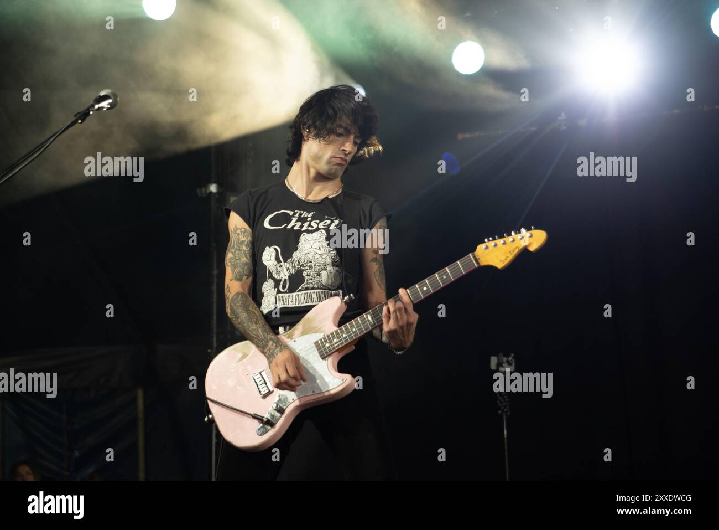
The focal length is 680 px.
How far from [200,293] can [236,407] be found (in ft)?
7.78

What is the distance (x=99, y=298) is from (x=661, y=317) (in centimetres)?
422

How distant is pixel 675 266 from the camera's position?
5.00 metres

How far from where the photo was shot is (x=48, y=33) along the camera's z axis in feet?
16.4

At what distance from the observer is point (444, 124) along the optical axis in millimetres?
5488

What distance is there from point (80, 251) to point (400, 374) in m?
2.67

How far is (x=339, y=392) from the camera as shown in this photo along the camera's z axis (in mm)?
3113

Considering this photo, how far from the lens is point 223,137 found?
201 inches

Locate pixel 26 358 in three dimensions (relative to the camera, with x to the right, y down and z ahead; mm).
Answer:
(-2366, 664, 4848)

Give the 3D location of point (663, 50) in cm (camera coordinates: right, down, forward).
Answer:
(221, -156, 496)

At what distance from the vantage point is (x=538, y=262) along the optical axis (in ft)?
17.9

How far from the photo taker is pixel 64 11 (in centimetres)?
504

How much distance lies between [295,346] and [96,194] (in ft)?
9.38

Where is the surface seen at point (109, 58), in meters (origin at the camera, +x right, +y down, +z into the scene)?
(-1.86, -1.53, 5.09)

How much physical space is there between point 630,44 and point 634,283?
1.73 m

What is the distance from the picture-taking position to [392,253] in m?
5.52

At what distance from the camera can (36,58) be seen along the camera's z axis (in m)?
5.00

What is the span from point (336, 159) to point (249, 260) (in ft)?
2.39
